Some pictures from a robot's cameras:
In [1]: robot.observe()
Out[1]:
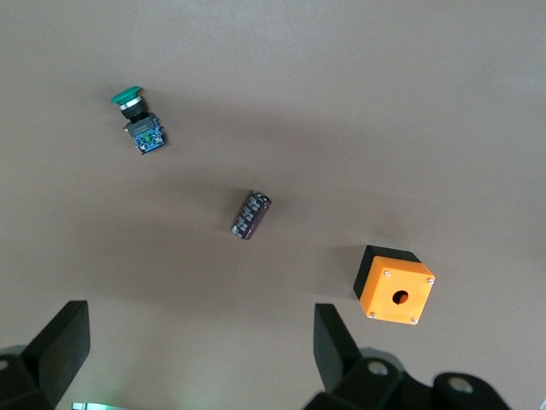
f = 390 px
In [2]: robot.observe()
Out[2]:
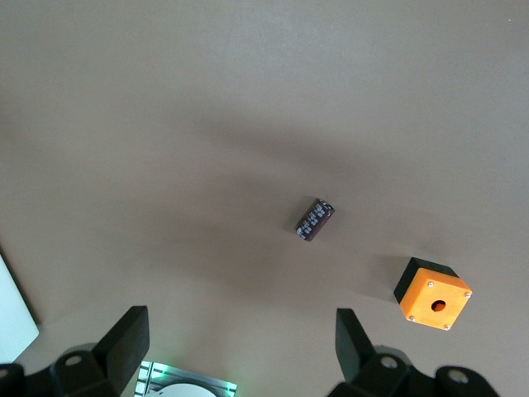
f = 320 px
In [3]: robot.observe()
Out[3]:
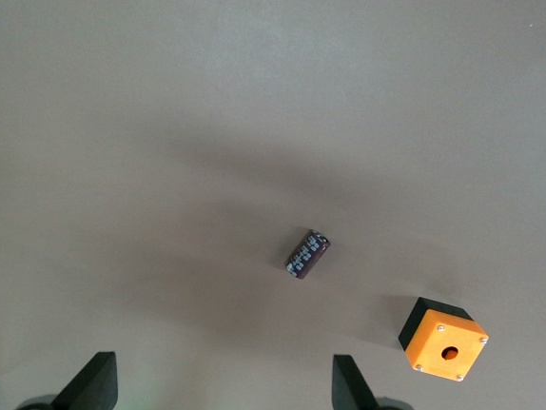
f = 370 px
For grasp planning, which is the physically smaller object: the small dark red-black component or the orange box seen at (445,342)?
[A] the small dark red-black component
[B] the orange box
A

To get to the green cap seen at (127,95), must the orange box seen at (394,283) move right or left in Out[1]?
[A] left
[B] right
A

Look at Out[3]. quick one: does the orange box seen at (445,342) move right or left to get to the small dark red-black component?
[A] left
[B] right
A

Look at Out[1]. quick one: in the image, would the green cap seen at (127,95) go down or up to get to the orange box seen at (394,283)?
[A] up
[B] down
B

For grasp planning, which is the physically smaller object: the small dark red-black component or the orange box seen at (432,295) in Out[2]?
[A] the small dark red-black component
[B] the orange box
A

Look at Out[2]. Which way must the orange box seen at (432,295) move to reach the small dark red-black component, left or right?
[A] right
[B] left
B

